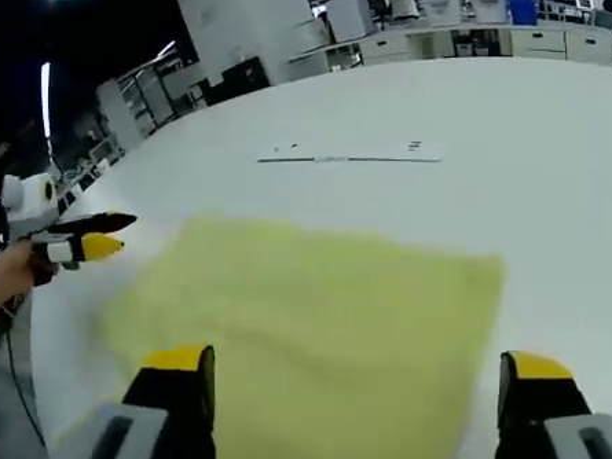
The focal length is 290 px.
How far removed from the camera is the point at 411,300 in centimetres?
17.5

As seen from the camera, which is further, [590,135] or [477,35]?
[477,35]

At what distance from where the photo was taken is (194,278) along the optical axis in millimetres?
281

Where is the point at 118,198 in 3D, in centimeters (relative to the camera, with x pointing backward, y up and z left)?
(-72.8, 8.4, 55.9)

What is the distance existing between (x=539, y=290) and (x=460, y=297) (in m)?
0.056

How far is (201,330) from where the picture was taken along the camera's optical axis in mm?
224

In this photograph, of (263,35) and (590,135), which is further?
(263,35)

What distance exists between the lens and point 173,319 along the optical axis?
0.247 metres

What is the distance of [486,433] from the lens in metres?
0.097

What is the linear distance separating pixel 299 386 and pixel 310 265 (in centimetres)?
10.1

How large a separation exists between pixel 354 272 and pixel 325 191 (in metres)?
0.132

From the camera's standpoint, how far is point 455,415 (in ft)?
0.364

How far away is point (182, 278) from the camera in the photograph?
0.954ft

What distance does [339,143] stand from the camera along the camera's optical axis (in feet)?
1.346

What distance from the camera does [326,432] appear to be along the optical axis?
13.2cm

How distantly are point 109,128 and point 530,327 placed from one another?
6556 millimetres

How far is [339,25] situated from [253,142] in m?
2.026

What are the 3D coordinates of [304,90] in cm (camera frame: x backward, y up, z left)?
(-83.4, 43.4, 1.5)

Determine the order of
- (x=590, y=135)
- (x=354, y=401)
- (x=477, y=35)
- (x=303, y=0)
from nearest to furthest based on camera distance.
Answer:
(x=354, y=401)
(x=590, y=135)
(x=303, y=0)
(x=477, y=35)

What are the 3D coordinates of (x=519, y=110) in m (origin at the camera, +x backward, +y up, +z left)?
(-0.313, 0.176, -0.306)

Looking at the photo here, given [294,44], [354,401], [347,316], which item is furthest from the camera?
[294,44]

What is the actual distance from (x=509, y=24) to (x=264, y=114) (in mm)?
1907

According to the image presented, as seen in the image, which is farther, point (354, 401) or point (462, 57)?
point (462, 57)
